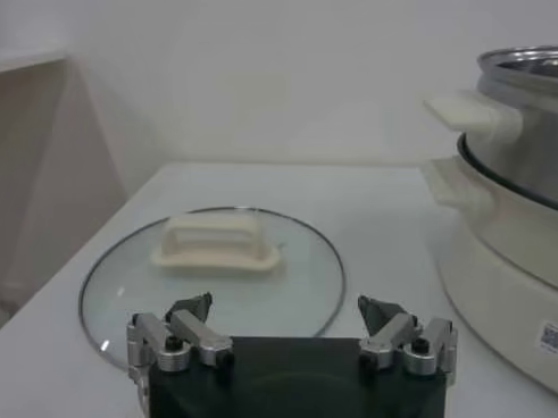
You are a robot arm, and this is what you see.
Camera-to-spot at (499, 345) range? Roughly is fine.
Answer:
Looks like 12 inches.
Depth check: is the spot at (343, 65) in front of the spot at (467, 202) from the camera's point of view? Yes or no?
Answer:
no
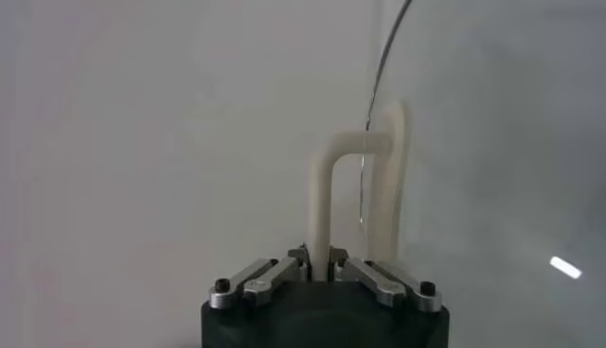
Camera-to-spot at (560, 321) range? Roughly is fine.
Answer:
Looks like 7 inches.
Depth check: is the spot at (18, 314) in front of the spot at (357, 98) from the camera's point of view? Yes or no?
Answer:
no
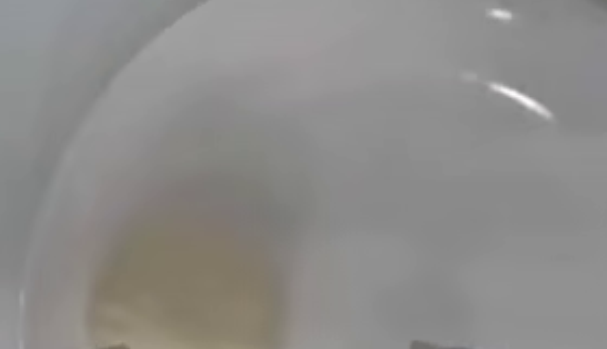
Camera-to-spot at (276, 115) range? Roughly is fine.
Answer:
Looks like 12 inches.
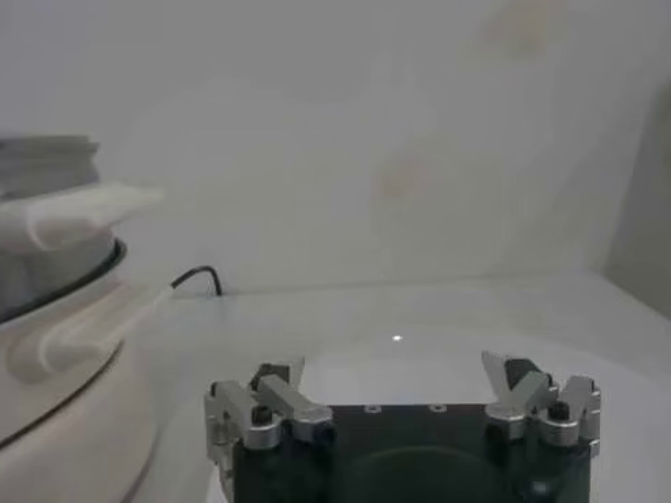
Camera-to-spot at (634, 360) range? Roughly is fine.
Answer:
Looks like 15 inches.
